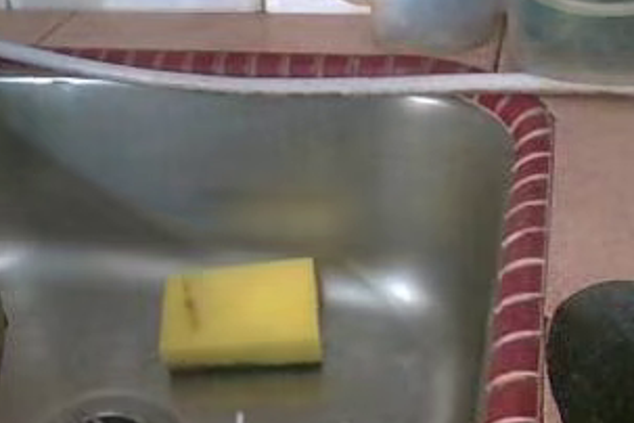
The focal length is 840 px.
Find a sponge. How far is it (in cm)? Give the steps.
Location: (250, 315)
Endpoints: (162, 317), (317, 310)
Apparent span = √((317 − 162)² + (317 − 310)²) = 155 px
Actual span ≈ 9.4 cm
Distance from the camera = focal length × actual span ÷ apparent span = 840 × 9.4 ÷ 155 = 50.9 cm
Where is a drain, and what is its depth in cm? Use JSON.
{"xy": [139, 419], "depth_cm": 48.9}
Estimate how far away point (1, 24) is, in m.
0.579
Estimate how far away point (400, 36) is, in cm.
45.4
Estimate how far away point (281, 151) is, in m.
0.488
